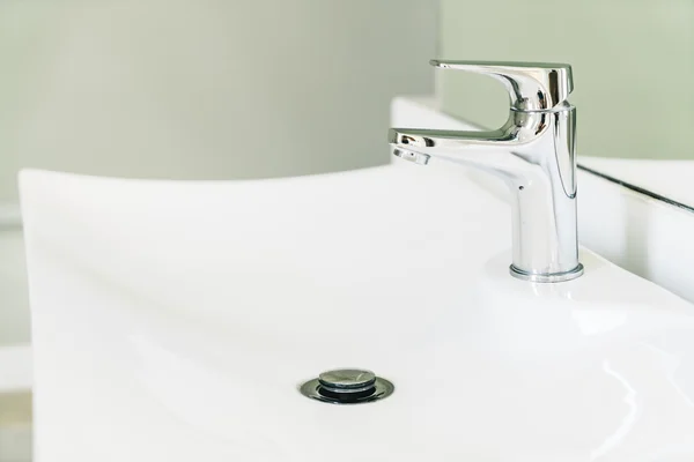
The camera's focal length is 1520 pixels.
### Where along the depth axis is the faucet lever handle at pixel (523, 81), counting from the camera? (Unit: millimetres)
About 1056 mm.

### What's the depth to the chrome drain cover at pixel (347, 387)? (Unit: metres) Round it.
About 1.03 m.

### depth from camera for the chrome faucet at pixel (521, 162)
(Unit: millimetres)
About 1078 mm.

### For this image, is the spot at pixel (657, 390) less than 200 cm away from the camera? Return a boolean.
True

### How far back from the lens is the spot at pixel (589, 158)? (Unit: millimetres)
About 1223 mm.

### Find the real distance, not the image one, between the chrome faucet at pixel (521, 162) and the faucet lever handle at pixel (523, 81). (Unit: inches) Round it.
About 2 in.

